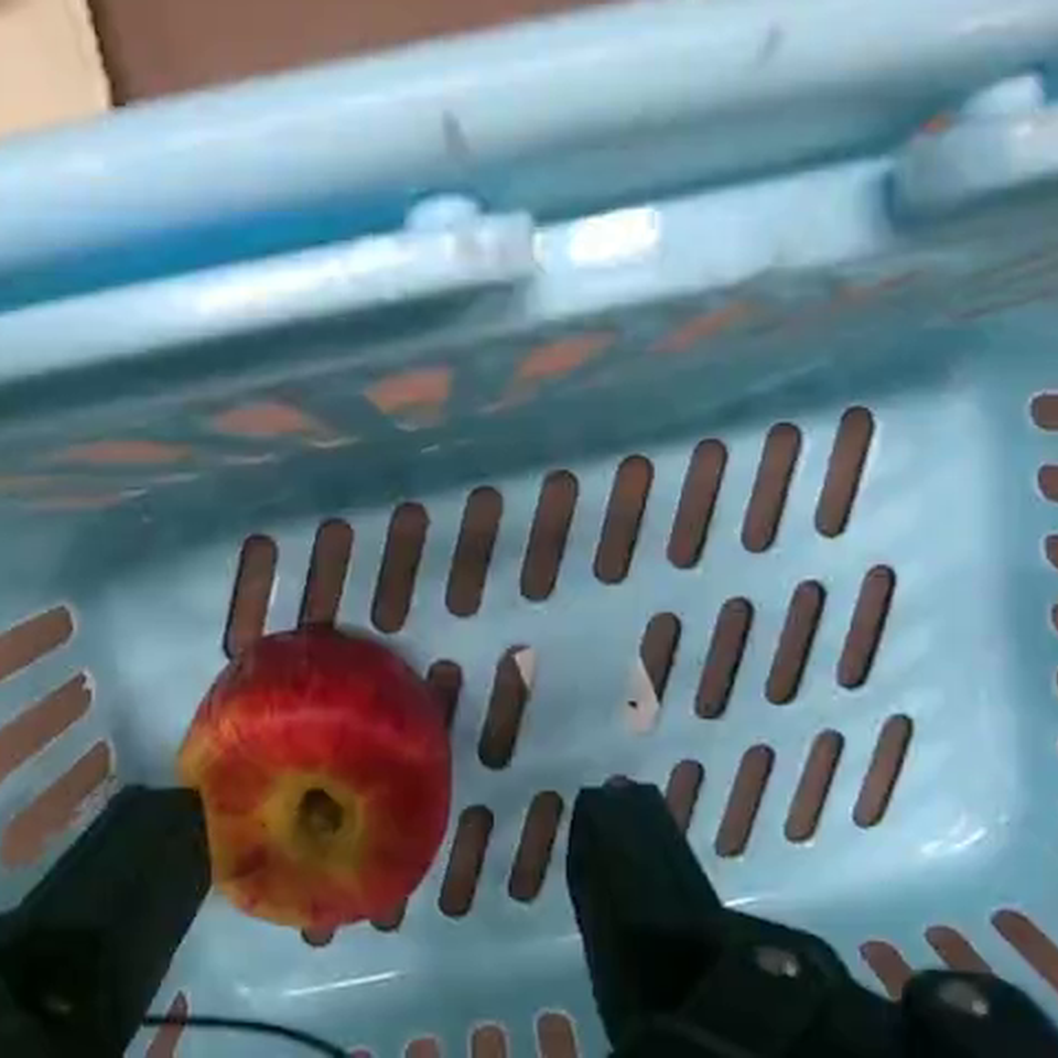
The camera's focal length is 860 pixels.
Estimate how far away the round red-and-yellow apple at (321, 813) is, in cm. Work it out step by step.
Actual size ≈ 7.2 cm
Endpoints: (297, 629), (337, 926)
Size in pixels = √((337 - 297)² + (926 - 629)²) = 300 px
Distance = focal length · actual size / size in pixels = 860 · 7.2 / 300 = 20.6 cm
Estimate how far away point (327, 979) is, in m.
0.265
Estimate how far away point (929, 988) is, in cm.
8.6
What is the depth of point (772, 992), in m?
0.086
